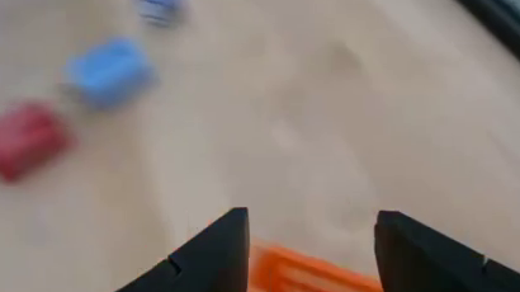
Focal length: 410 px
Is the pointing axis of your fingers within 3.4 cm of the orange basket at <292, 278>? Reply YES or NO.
NO

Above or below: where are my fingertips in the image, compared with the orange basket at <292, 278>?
above

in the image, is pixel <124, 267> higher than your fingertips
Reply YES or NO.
NO

